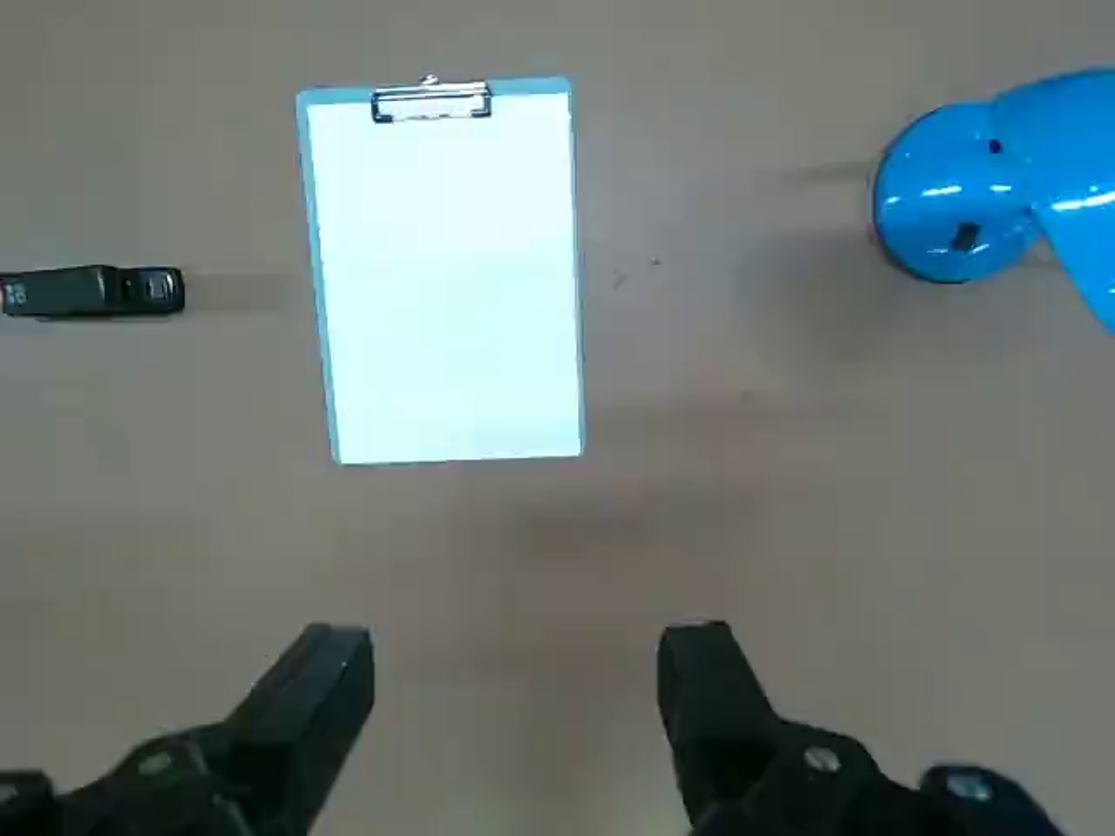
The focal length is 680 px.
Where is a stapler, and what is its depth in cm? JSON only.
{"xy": [93, 289], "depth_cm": 49.8}
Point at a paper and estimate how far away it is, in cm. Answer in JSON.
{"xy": [445, 281], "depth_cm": 56.0}
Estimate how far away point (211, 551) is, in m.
0.609
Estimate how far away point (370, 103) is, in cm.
53.4
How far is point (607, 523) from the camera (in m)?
0.599
